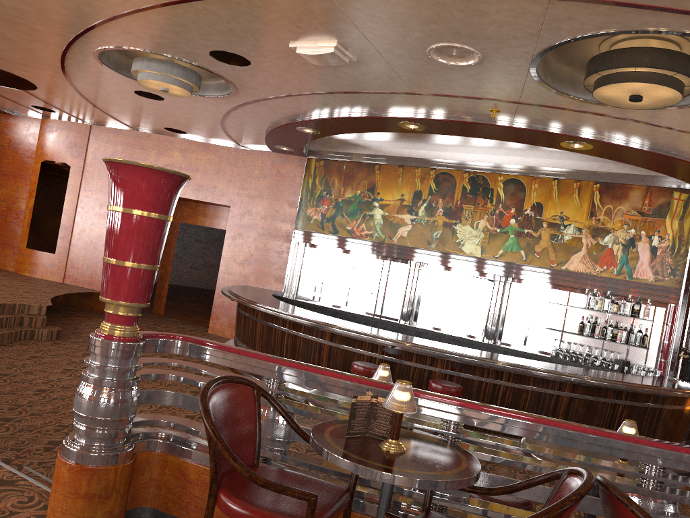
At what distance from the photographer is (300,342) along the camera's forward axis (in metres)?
7.35

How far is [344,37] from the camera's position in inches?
195

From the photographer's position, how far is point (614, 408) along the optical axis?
6560 mm

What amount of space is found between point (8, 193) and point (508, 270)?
10.0 metres

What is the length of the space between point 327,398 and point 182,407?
751mm

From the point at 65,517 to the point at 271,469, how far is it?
90 cm

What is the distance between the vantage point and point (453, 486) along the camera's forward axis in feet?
6.47

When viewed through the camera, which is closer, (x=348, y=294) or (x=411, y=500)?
(x=411, y=500)

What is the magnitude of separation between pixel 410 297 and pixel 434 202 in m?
1.60

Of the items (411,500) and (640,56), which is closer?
(411,500)

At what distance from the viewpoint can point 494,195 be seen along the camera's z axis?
9231mm

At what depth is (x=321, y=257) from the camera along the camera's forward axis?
10.9m

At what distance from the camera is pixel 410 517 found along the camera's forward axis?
2.52 metres

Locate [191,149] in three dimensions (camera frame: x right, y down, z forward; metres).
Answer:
(-2.94, -2.25, 11.41)

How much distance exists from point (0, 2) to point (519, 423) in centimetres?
597

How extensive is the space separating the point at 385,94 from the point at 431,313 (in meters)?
4.40

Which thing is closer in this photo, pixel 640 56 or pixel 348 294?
pixel 640 56

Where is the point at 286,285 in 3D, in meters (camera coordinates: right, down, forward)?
(-1.08, 0.34, 10.98)

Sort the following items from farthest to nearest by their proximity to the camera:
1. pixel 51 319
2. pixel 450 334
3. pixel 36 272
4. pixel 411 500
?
pixel 36 272
pixel 51 319
pixel 450 334
pixel 411 500

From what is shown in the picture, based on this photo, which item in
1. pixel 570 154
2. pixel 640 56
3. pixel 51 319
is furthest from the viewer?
pixel 51 319

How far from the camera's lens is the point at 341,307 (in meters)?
10.6

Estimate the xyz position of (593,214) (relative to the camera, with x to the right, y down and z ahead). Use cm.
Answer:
(355, -75, 851)

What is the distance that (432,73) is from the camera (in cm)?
544
